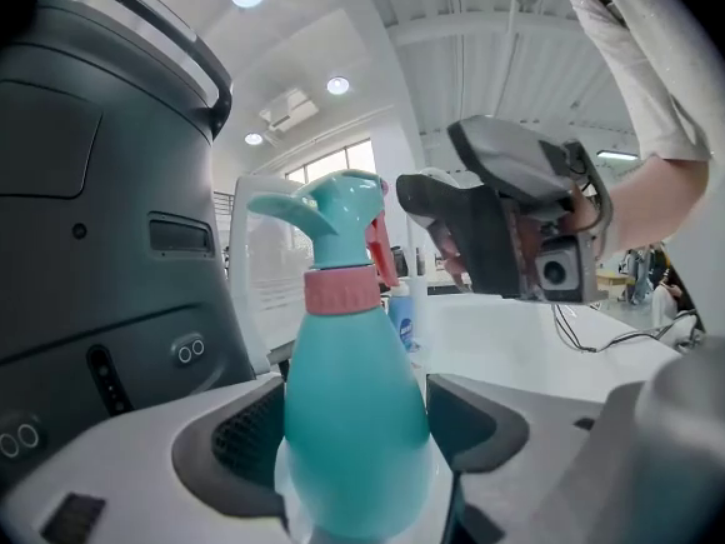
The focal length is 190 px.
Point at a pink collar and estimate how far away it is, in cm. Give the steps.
Pixel: (340, 292)
Edges: (305, 294), (378, 288)
Apparent size = √((378 − 305)² + (294 − 288)²) = 73 px
Actual size ≈ 3.4 cm
Depth = focal length × actual size / apparent size = 190 × 3.4 / 73 = 8.8 cm
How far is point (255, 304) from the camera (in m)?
0.503
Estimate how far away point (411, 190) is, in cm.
10.7
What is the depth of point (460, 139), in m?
0.056
